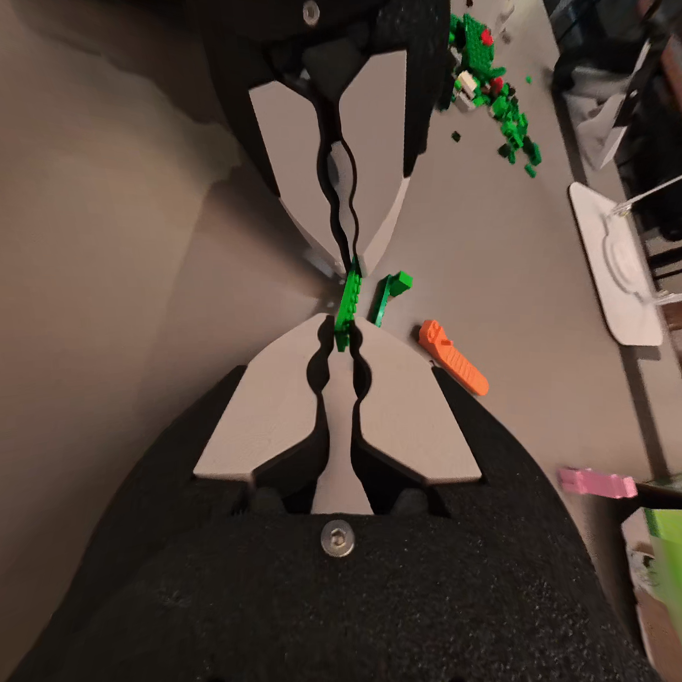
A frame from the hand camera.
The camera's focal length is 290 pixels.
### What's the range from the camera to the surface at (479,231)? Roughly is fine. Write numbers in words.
Twenty-six centimetres

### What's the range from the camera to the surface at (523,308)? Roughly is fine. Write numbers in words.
Twenty-seven centimetres

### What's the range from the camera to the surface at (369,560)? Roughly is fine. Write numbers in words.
Five centimetres

